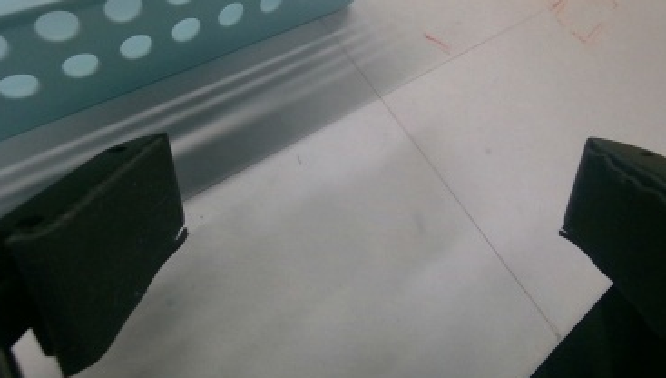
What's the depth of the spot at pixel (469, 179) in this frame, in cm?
15 centimetres

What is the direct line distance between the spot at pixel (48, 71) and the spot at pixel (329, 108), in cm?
8 centimetres

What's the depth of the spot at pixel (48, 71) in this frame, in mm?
100 millimetres

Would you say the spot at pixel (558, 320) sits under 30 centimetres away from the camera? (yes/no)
yes

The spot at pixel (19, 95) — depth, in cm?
10 centimetres

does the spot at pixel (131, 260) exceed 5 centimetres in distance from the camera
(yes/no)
yes

